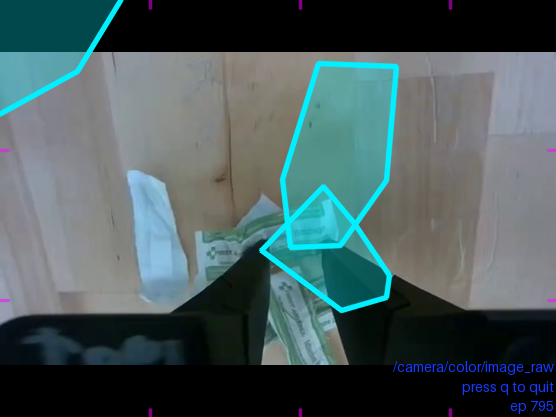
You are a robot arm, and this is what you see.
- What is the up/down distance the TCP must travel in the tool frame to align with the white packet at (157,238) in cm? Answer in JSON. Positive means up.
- {"up_cm": 0.4}
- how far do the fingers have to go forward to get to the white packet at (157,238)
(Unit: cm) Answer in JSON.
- {"answer_cm": 0.6}
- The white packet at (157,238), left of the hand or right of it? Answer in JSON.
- {"answer": "left"}
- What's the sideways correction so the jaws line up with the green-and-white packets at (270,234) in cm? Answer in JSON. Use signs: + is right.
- {"right_cm": -1.3}
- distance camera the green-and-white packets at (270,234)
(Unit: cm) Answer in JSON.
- {"answer_cm": 10.6}
